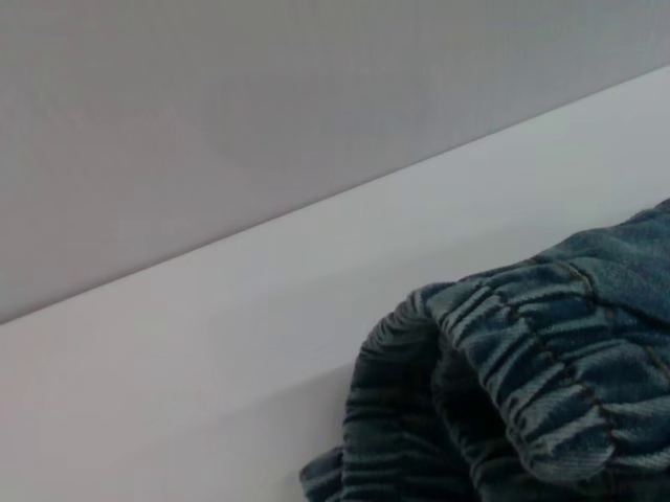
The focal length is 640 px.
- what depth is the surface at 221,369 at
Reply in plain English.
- The surface at 221,369 is at a depth of 27.3 centimeters.
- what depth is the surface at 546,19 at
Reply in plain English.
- The surface at 546,19 is at a depth of 27.6 centimeters.
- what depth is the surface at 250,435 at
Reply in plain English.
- The surface at 250,435 is at a depth of 25.3 centimeters.
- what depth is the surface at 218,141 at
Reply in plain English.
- The surface at 218,141 is at a depth of 26.3 centimeters.
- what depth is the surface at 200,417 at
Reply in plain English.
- The surface at 200,417 is at a depth of 26.1 centimeters.
